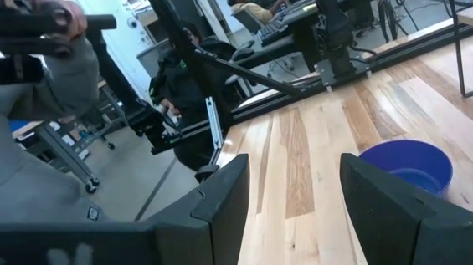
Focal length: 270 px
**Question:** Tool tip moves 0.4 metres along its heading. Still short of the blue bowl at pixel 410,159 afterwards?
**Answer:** no

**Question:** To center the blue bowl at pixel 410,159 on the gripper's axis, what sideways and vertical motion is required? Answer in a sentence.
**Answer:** The gripper should go 0.180 metres right and 0.127 metres down.

